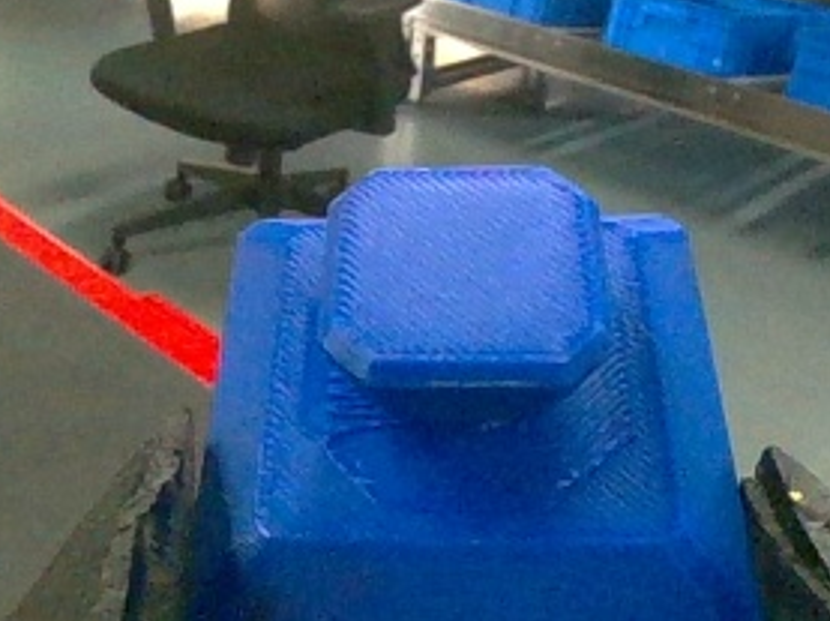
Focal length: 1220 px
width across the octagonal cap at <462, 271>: 2 cm
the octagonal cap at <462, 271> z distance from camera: 9 cm
